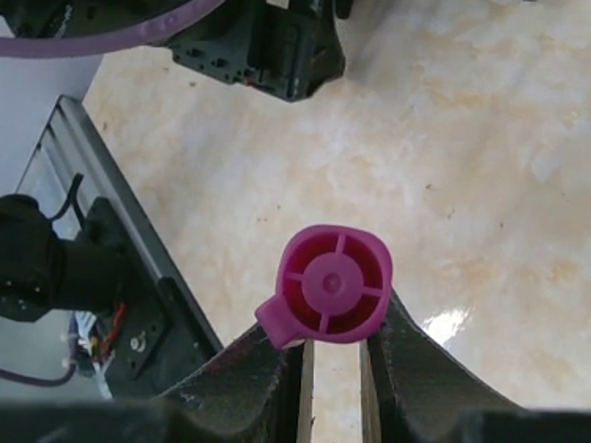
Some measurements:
Compared with the point at (553, 298), is the point at (284, 107) farther from the camera? Yes.
does the point at (405, 131) sit further than 82 centimetres away from the lens No.
From the camera, how far is the point at (487, 13) in cm? 34.9 centimetres.
Could you estimate how far the point at (215, 212) is from the camera in cm? 51.6 centimetres.
